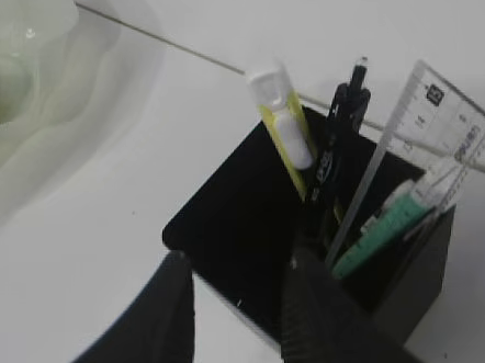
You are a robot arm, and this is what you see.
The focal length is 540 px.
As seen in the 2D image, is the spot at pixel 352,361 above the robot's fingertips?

No.

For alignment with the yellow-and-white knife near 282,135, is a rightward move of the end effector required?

Yes.

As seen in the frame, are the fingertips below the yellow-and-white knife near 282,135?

Yes.

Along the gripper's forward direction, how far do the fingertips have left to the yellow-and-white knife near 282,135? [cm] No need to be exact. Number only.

8

